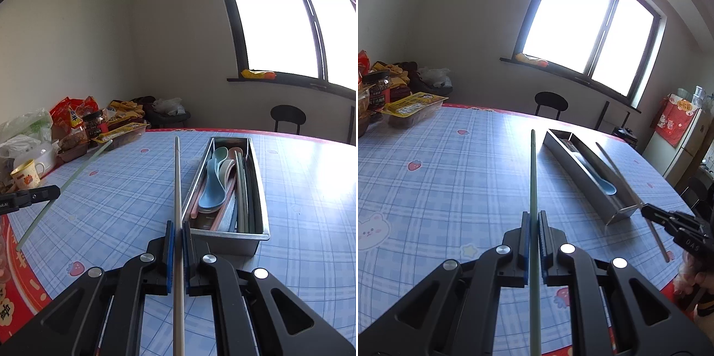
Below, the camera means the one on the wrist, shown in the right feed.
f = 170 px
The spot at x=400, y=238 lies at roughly 5.4 in from the camera.
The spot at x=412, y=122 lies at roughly 12.0 in from the camera.
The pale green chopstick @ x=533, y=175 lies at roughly 6.3 in from the camera.
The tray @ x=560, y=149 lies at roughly 14.5 in from the camera.
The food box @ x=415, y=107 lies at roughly 12.2 in from the camera.
